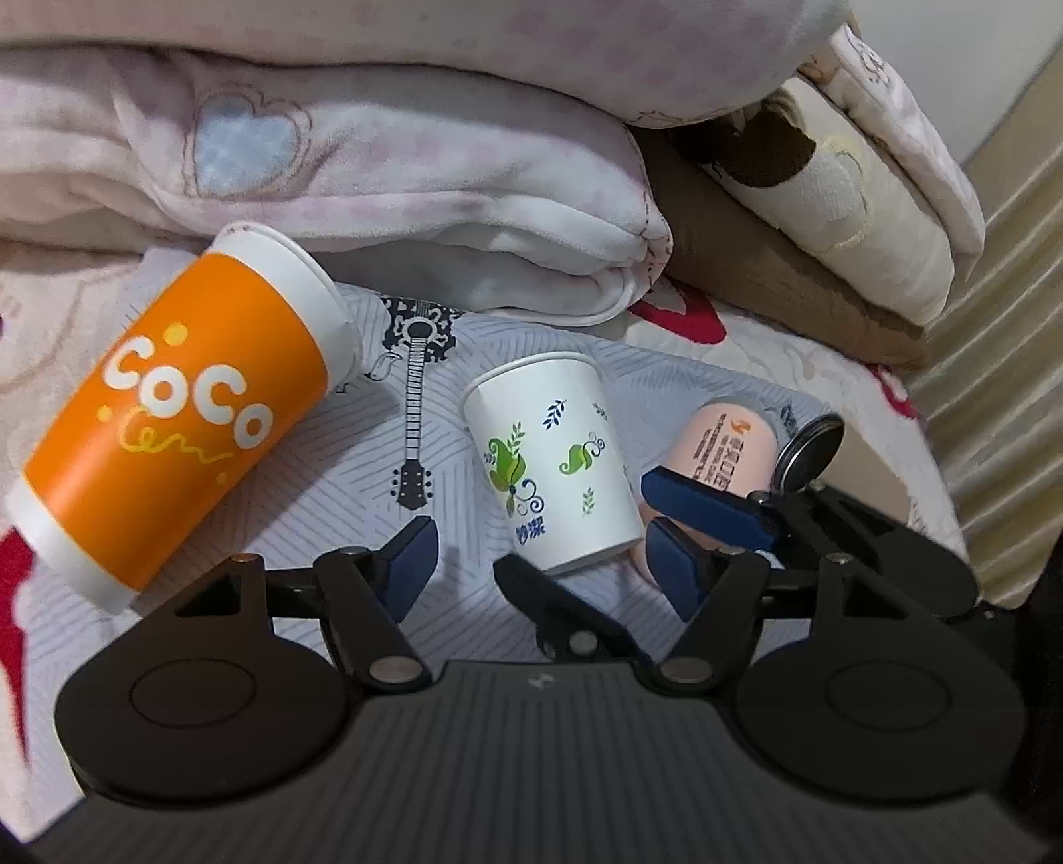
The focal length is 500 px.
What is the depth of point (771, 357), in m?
0.48
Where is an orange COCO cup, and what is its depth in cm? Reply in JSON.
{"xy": [252, 334], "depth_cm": 13.4}
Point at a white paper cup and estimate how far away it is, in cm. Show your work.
Pixel: (537, 415)
Edge pixels: (489, 481), (617, 442)
Size in the image = √((617 − 489)² + (481 − 442)²) = 134 px
Real size ≈ 5.2 cm
Distance = focal length × real size ÷ size in the image = 500 × 5.2 ÷ 134 = 19.4 cm
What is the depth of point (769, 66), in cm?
20.1
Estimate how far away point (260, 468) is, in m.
0.18
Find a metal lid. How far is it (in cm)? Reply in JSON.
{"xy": [810, 451], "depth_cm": 30.6}
